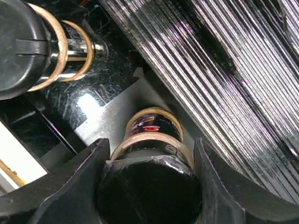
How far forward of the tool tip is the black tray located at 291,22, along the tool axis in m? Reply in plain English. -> Still 0.101 meters.
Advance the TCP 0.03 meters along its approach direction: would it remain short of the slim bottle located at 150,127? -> no
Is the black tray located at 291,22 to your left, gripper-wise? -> no
